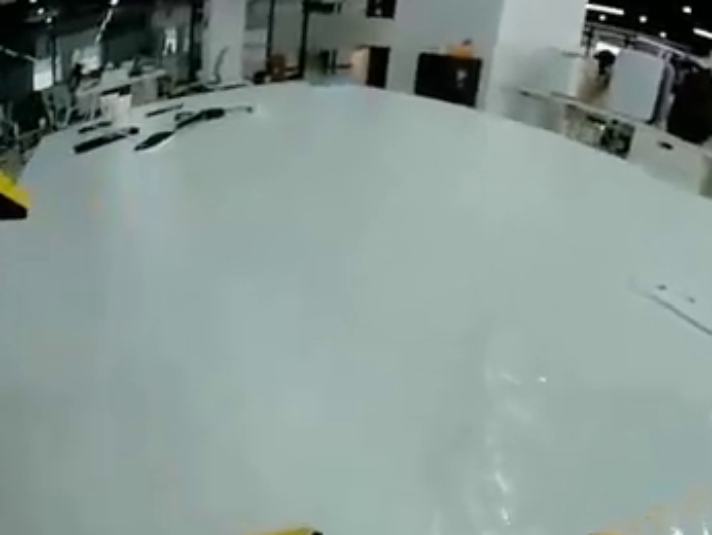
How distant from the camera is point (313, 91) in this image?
1.43m

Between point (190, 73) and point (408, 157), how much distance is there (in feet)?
19.89

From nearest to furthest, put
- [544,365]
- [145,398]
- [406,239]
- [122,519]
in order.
1. [122,519]
2. [145,398]
3. [544,365]
4. [406,239]

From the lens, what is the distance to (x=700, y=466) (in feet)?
0.59

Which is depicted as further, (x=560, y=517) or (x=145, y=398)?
(x=145, y=398)

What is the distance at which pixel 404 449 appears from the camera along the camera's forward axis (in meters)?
0.21

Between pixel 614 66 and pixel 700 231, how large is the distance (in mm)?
1798

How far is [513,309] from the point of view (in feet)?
1.05

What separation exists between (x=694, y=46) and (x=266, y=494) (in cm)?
670.7

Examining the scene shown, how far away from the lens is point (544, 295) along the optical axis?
34.2 centimetres

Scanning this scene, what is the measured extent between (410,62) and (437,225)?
2.64 m

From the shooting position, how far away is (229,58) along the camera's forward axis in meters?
5.58

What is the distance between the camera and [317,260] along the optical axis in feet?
1.25

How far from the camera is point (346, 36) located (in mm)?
5846

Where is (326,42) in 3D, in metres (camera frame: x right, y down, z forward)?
(-0.578, -3.327, 5.841)

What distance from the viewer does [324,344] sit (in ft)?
0.92

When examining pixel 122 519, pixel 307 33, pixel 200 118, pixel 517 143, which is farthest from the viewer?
pixel 307 33

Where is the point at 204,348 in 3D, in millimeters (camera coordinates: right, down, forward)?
(-102, 50, 275)

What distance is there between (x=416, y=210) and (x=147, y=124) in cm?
88.6

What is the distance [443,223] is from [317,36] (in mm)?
6342

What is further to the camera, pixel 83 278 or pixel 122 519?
pixel 83 278

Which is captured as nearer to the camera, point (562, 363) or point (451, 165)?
point (562, 363)

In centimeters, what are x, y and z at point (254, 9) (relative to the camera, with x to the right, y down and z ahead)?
(-162.9, -372.6, 539.5)
